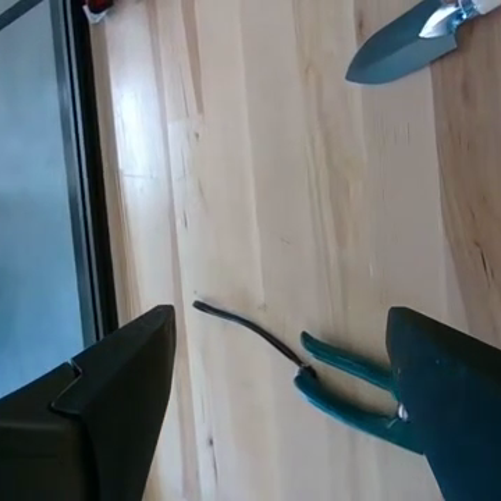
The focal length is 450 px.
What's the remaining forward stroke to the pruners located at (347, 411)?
Estimated 156 mm.
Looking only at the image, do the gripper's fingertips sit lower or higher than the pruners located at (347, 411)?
The gripper's fingertips are higher in the image.
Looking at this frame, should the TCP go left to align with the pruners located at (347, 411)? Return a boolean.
false
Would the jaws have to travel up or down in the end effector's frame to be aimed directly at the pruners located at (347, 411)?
Move down.
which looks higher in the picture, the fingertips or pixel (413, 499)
The fingertips are higher in the picture.
